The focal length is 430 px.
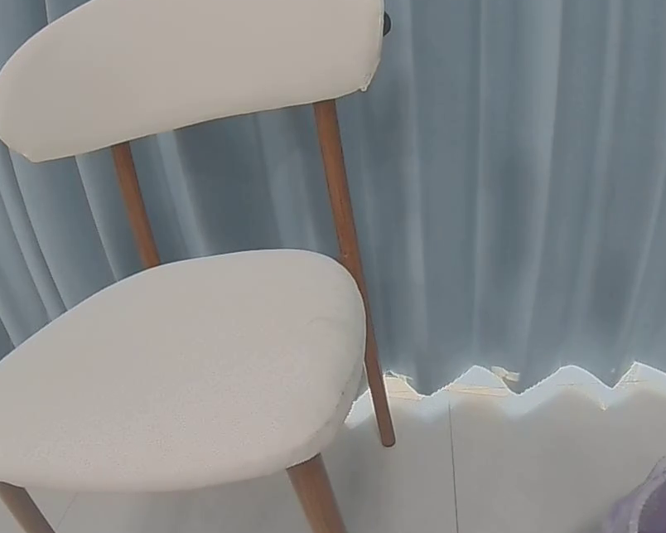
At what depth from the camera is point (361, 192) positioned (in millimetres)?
732

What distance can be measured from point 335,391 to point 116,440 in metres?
0.16

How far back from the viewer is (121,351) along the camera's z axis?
385 mm

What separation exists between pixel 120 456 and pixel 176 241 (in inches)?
23.13

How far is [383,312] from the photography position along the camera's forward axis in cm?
80.0

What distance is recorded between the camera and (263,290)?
43.6 centimetres

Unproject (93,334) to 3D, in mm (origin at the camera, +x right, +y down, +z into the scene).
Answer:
(-251, 59, 433)

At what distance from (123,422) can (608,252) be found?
2.546ft

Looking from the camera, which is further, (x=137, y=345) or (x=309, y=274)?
(x=309, y=274)

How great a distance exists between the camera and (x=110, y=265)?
74.7cm

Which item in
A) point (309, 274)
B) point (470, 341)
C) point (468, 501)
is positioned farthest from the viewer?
point (470, 341)

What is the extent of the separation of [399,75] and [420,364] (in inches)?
19.99

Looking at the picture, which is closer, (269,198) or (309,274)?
(309,274)

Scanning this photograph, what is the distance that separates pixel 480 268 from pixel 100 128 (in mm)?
628

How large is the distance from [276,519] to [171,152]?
2.056ft

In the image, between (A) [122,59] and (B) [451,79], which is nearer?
(A) [122,59]

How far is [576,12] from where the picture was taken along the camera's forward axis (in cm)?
56.1

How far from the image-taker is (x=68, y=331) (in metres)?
0.45

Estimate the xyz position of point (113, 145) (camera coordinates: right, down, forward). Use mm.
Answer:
(-294, -167, 573)

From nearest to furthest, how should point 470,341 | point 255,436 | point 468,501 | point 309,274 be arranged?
point 255,436, point 309,274, point 468,501, point 470,341

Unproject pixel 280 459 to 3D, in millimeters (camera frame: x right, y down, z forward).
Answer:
(-35, 110, 237)

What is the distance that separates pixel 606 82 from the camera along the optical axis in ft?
1.95

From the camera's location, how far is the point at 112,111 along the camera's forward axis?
52.7cm
